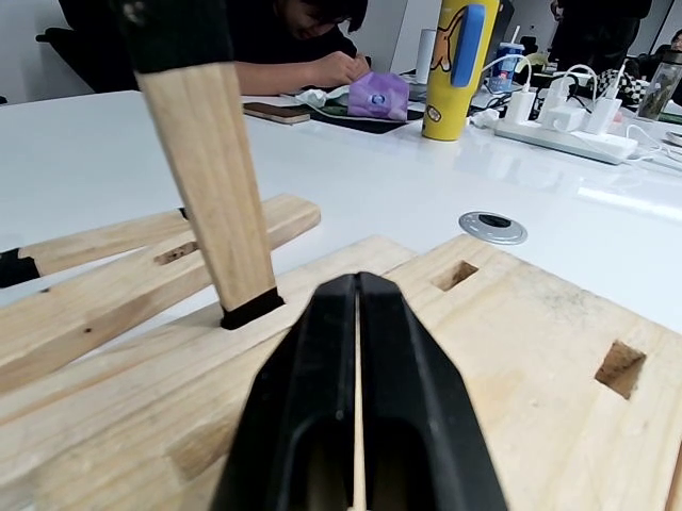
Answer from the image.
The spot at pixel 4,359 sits 12.8 cm from the camera.
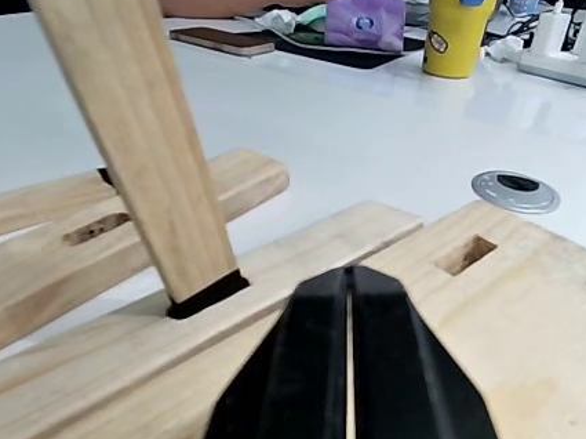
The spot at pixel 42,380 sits 12.1 cm from the camera.
